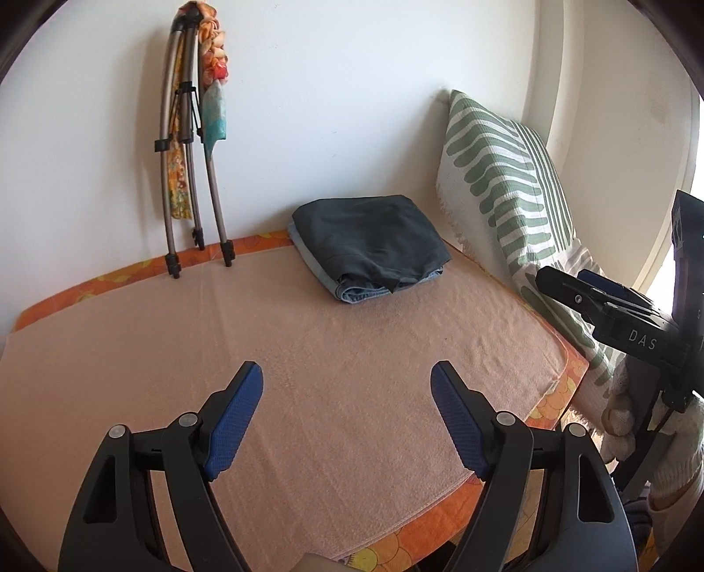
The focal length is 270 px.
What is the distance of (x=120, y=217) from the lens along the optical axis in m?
0.392

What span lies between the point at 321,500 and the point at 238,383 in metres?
0.204

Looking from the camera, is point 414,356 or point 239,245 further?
point 239,245

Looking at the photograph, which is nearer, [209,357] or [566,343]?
[209,357]

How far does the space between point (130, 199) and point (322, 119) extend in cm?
41.8

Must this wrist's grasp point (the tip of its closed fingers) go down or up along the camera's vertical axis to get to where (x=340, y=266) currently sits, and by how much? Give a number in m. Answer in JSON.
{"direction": "up", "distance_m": 0.075}

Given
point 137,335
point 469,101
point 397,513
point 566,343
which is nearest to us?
point 397,513

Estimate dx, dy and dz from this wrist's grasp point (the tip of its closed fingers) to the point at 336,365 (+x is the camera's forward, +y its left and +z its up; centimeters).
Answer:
(20.9, 1.3, -5.8)

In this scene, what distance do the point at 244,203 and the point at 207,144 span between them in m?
0.214

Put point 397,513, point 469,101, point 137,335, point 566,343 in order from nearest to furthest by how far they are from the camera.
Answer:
point 397,513 → point 137,335 → point 566,343 → point 469,101

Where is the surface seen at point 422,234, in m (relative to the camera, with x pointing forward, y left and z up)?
(0.500, -0.146, 0.113)

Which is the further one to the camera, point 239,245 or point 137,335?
point 239,245

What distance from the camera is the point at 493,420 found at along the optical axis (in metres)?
0.071

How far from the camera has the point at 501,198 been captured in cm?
52.5

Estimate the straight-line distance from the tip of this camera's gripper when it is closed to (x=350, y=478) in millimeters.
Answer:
184

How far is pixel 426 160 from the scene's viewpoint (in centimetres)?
63.0

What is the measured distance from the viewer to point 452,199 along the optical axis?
651 millimetres

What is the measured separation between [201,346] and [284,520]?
0.245 meters

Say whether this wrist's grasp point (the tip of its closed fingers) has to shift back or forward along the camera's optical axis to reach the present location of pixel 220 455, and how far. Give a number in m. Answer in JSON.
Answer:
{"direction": "back", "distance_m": 0.063}

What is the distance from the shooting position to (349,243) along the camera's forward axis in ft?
1.507

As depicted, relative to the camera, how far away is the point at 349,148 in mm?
528

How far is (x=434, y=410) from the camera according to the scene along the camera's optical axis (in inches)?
12.02

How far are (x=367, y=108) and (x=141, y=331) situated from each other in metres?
0.591

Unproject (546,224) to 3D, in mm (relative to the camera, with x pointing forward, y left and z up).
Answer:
(618, -584, 202)

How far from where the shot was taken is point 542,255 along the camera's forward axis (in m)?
0.576

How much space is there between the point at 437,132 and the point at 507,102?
360mm

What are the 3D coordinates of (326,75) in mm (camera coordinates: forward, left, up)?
(399, 39, 423)
